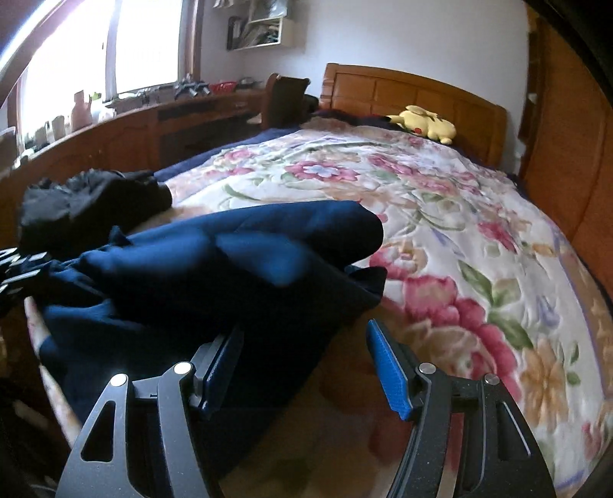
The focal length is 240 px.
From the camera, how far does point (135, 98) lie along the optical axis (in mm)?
927

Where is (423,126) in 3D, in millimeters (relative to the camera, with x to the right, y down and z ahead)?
(711, -872, 1194)

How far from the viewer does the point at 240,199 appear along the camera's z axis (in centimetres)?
57.7

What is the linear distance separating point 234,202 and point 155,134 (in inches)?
36.66

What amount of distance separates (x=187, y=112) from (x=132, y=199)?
41.85 inches

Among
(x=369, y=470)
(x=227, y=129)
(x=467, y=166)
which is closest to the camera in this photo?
(x=369, y=470)

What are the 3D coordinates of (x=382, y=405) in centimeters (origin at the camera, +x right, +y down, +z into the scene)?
(8.7, 16.1, 24.3)

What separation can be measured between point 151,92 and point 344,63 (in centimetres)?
137.9

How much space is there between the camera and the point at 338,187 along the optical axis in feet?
2.206

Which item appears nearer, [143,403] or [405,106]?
[143,403]

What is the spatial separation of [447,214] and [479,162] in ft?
3.604

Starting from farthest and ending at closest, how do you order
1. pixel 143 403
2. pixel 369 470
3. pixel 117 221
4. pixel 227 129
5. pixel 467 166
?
1. pixel 227 129
2. pixel 467 166
3. pixel 117 221
4. pixel 369 470
5. pixel 143 403

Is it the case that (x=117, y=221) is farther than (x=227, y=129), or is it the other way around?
(x=227, y=129)

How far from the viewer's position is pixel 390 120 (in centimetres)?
128.7

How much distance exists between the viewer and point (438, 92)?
1.150 metres

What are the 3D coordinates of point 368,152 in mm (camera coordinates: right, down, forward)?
(280, -529, 1010)

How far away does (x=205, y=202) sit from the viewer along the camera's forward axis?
55.7 cm

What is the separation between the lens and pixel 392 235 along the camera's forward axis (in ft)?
1.681

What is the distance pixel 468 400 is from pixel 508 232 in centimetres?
80.8

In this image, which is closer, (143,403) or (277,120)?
(143,403)

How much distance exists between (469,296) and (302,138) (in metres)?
1.063

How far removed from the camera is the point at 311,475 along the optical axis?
0.595 ft

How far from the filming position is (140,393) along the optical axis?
0.061 m
